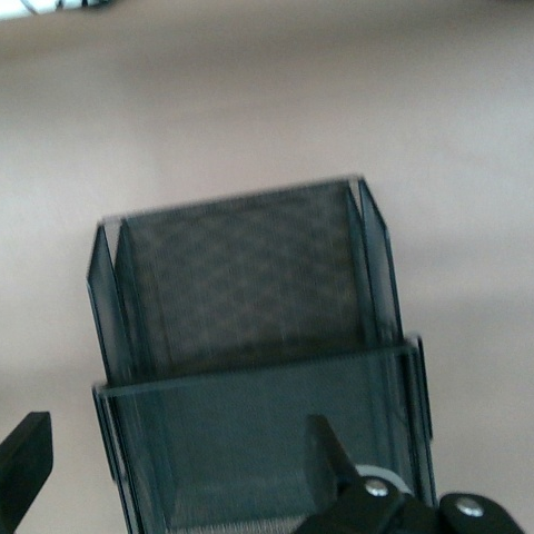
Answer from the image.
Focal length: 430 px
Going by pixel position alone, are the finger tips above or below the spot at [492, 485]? Above.
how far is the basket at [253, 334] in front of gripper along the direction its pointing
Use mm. 303 millimetres.
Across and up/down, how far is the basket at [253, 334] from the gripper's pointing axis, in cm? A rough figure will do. Right 6 centimetres, down 5 centimetres.
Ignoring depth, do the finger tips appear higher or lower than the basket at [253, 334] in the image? Lower.
